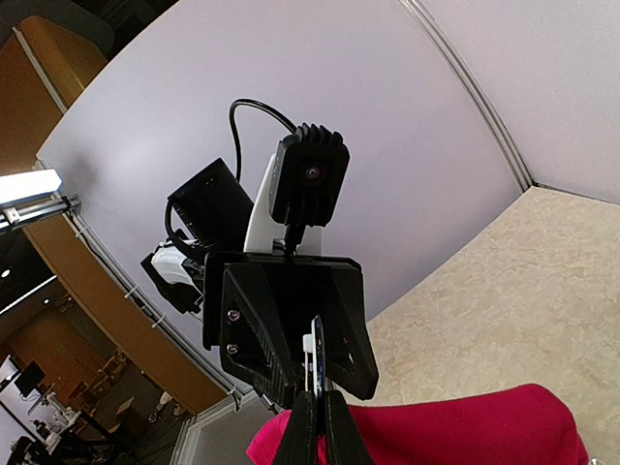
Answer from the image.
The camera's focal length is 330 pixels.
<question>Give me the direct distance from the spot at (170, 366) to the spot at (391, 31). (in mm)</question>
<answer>About 1832 mm.</answer>
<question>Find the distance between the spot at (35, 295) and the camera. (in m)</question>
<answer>About 3.754 m.</answer>
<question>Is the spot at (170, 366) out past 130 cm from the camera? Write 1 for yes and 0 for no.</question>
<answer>1</answer>
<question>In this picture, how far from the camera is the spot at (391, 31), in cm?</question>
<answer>I'd say 68.6 cm.</answer>
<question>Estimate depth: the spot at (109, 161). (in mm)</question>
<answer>Depth: 701 mm.</answer>
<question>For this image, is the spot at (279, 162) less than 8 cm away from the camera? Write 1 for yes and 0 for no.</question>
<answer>0</answer>
